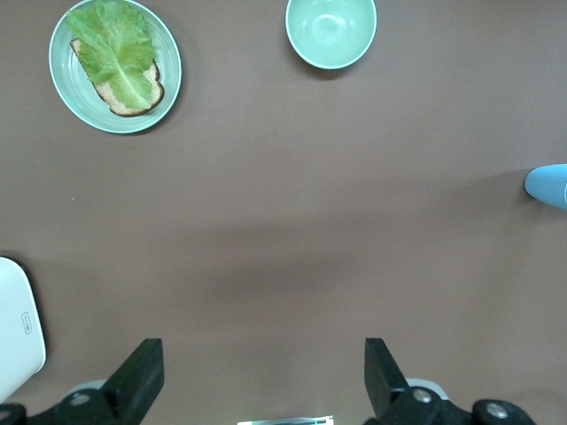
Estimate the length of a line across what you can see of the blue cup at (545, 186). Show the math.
True size ≈ 6.5 cm
Opposite edges: (545, 166), (545, 203)
Size in pixels = 203 − 166 = 37 px
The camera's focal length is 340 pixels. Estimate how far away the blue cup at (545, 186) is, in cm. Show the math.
Depth = focal length × true size ÷ size in pixels = 340 × 6.5 ÷ 37 = 59.7 cm
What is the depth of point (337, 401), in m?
0.69
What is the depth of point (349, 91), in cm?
57.2
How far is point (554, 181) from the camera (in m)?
0.55
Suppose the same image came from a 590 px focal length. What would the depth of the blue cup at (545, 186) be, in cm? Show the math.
Depth = focal length × true size ÷ size in pixels = 590 × 6.5 ÷ 37 = 103.6 cm
